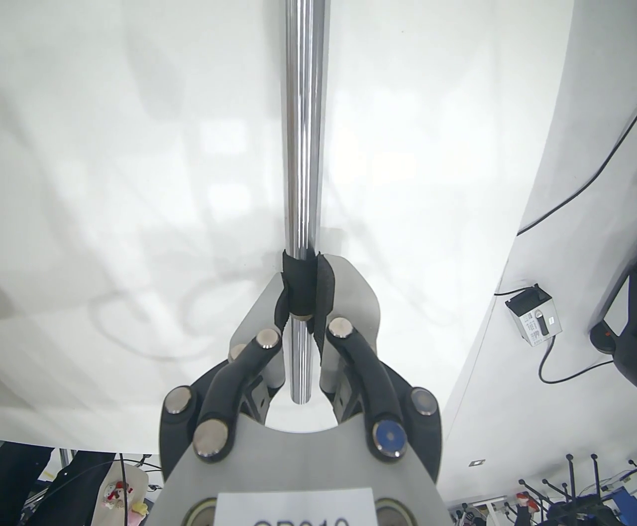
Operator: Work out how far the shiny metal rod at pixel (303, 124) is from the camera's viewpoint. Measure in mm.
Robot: Estimated at 85mm.
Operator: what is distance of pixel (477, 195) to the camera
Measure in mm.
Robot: Depth: 108mm.
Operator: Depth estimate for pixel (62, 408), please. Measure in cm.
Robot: Close to 21.2cm.
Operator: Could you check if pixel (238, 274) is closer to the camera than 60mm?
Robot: No.
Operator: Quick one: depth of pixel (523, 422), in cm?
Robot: Depth: 133.2cm.
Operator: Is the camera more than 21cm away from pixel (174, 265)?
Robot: No.
